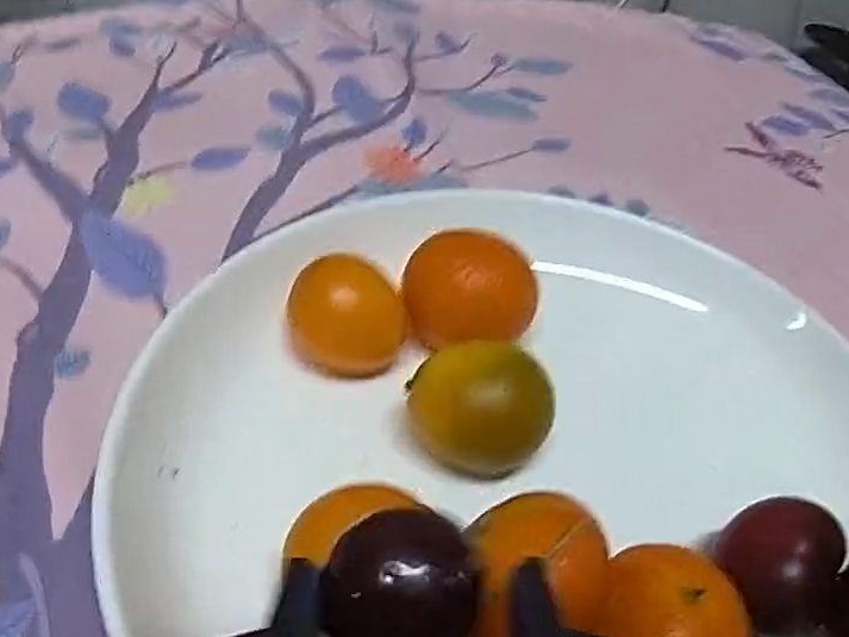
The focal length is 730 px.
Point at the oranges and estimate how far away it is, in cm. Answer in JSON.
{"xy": [468, 288], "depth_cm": 22.5}
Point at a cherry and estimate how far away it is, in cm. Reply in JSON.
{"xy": [403, 595], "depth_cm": 10.9}
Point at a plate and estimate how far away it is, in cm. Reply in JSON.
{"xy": [186, 381], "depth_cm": 20.1}
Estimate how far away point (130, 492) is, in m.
0.169
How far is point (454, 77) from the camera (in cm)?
39.6
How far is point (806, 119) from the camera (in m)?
0.452
